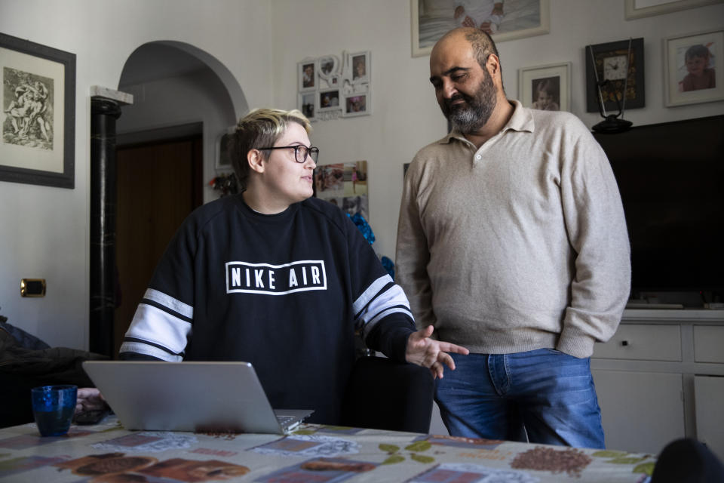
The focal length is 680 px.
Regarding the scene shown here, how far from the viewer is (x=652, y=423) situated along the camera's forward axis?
3.05 metres

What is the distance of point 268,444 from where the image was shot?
3.69 ft

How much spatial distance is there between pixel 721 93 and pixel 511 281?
7.24ft

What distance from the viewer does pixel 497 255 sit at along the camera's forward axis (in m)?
1.77

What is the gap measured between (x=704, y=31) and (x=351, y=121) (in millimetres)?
2083

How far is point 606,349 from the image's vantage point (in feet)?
10.6

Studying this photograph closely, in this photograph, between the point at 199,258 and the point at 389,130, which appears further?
the point at 389,130

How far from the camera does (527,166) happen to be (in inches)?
70.9

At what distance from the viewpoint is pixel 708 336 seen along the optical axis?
3014mm

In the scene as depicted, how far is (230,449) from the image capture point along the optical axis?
1.09 m

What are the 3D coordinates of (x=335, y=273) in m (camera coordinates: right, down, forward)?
(-0.06, 0.08, 1.68)

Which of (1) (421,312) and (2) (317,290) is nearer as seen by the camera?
(2) (317,290)

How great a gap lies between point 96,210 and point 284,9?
2098mm

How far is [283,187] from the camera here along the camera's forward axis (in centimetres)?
172

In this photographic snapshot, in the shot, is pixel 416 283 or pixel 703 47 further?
pixel 703 47

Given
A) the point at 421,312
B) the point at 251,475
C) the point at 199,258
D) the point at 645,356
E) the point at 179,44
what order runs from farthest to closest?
1. the point at 179,44
2. the point at 645,356
3. the point at 421,312
4. the point at 199,258
5. the point at 251,475

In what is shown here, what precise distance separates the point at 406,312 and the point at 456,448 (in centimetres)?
65

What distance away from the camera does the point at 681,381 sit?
3.04 m

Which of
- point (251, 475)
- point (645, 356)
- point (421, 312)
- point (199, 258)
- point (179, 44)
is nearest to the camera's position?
point (251, 475)

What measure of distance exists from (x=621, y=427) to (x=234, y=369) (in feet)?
8.37

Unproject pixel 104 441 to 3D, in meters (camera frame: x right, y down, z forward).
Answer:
(-0.45, 0.35, 1.19)

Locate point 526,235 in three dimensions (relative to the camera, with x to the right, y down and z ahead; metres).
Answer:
(0.43, -0.01, 1.76)

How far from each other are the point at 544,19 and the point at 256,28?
2.02 m
